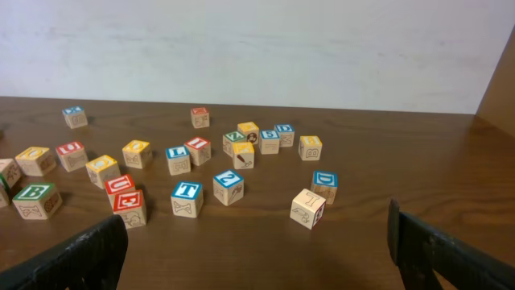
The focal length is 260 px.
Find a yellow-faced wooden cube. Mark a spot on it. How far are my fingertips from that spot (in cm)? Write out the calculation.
Where the fingertips would meet: pixel (254, 239), depth ≈ 9.5 cm
Yellow-faced wooden cube: pixel (137, 151), depth ≈ 38.0 cm
Ahead = object depth − fingertip depth = 38.0 − 9.5 = 28.5 cm
Right of the fingertips ≈ -17.2 cm
Down from the fingertips ≈ -2.3 cm
Straight-line distance = √(ahead² + right² + down²) = √(28.5² + (-17.2)² + (-2.3)²) = 33.4 cm
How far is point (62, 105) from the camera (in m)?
0.571
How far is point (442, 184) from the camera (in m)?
0.401
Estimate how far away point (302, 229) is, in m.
0.311
